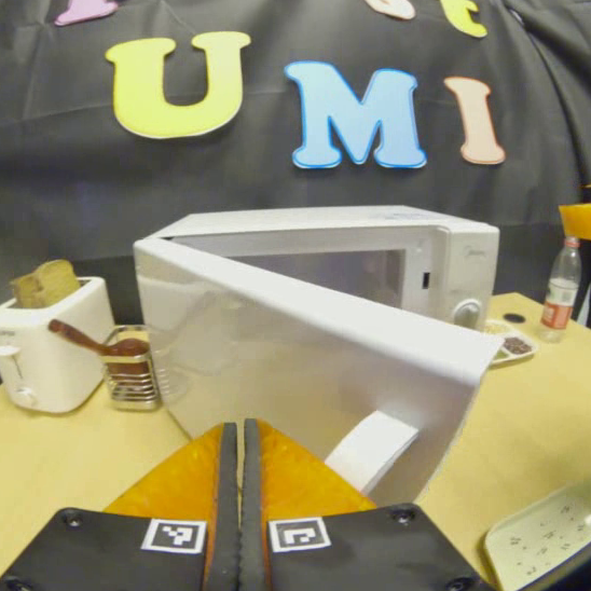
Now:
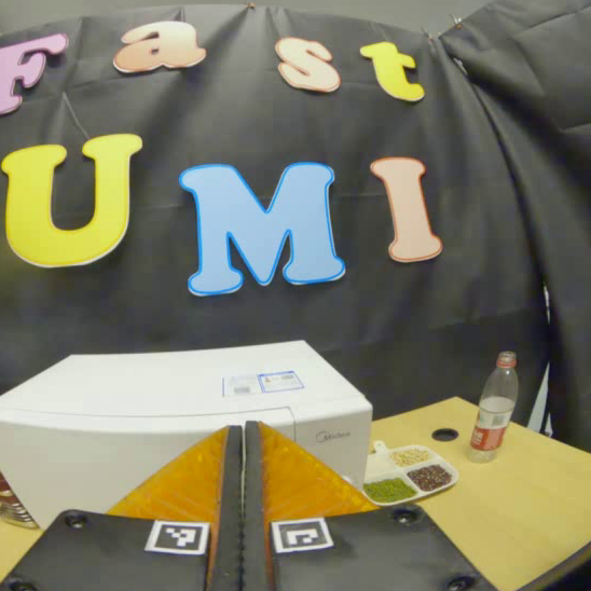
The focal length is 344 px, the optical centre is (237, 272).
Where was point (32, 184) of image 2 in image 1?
[142, 69]
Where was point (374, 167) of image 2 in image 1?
[448, 82]
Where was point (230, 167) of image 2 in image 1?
[328, 65]
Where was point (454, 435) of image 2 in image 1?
[522, 319]
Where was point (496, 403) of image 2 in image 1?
[564, 282]
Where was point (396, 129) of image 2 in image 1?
[464, 56]
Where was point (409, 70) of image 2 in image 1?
[472, 12]
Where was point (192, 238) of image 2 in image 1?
[297, 118]
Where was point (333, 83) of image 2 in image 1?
[410, 13]
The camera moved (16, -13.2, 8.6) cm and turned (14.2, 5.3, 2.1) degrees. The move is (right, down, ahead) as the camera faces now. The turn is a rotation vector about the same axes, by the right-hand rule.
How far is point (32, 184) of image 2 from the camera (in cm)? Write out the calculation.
Same point in image 1: (142, 69)
Lens distortion: too large to triangulate
Depth by eye: about 68.6 cm
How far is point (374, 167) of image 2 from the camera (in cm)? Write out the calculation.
Same point in image 1: (448, 82)
Lens distortion: too large to triangulate
Depth by eye: about 80.7 cm
